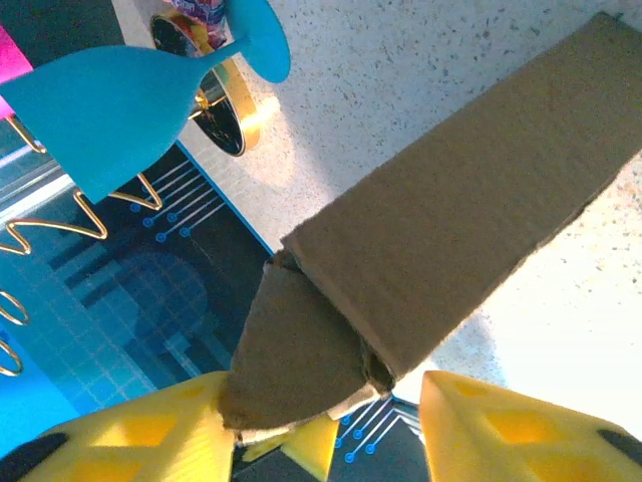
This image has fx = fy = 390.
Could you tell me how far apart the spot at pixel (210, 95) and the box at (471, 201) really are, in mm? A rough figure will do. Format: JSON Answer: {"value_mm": 366}
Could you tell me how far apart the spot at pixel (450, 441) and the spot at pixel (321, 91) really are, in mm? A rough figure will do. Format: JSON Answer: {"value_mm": 257}
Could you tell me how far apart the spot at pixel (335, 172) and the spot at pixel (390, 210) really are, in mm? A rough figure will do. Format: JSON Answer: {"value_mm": 256}
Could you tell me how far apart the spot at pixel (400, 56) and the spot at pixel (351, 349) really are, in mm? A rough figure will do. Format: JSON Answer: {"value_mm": 178}
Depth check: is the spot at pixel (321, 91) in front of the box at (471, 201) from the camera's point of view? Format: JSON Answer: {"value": false}
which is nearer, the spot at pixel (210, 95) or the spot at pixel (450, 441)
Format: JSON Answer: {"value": "spot at pixel (450, 441)"}
